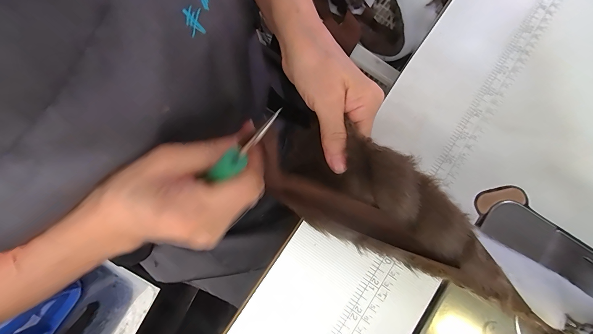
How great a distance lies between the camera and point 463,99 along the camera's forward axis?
0.838 ft

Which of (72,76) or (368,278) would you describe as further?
(368,278)

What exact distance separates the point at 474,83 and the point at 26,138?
0.320 m

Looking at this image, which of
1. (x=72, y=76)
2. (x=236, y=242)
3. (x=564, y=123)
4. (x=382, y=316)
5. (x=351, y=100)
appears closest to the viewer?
(x=72, y=76)

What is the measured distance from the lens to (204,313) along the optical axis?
35.20 inches

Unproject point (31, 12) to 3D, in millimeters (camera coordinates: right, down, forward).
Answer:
(-105, -61, 112)

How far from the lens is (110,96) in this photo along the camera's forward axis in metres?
0.147

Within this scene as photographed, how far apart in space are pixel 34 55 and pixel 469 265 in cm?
26.4

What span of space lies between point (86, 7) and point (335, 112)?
144mm

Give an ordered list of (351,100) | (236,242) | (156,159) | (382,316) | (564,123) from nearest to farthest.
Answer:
(156,159) < (351,100) < (382,316) < (564,123) < (236,242)

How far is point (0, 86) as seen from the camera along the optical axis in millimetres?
114

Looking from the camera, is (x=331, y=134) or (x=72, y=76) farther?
(x=331, y=134)

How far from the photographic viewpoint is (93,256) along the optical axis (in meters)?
0.198

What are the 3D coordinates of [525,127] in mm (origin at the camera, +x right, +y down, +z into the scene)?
(203, -35, 252)

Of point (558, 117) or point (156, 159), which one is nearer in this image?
point (156, 159)

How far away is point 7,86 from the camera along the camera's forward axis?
11.5cm

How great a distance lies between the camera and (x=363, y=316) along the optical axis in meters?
0.225

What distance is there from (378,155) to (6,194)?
0.206 meters

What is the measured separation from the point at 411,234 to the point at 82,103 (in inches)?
8.25

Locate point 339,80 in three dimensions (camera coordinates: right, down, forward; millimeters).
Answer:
(29, -59, 193)

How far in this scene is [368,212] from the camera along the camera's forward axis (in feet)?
0.658

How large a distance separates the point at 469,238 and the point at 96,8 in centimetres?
24.3

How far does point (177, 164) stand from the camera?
168mm
